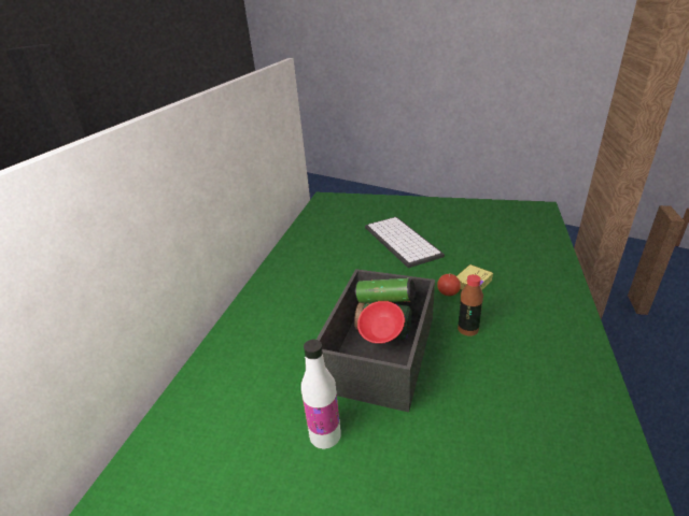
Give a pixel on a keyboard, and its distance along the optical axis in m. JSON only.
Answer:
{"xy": [404, 242], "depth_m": 1.389}

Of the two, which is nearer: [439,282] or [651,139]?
[439,282]

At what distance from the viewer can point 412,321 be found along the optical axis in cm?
107.4

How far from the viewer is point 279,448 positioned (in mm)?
799

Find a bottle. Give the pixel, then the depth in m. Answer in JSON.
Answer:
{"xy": [320, 398], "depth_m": 0.720}

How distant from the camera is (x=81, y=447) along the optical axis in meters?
0.779

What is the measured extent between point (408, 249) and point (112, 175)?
0.850 m

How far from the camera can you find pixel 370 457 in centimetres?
77.2

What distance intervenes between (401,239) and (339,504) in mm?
869

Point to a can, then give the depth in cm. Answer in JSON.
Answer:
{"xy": [385, 290], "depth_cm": 96.9}

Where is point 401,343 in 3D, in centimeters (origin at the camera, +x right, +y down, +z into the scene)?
(13.4, 20.3, 101.2)

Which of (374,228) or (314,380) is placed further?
(374,228)

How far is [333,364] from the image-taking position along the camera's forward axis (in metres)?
0.848

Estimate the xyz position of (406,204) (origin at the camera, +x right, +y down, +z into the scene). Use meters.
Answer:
(0.243, -0.209, 1.671)

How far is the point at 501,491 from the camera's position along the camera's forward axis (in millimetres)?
704

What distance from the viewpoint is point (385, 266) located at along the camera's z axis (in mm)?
1307

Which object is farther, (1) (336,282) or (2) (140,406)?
(1) (336,282)

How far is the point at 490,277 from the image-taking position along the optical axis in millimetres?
1190

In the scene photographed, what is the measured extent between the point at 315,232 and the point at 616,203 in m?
1.138

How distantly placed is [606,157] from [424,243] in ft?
3.064
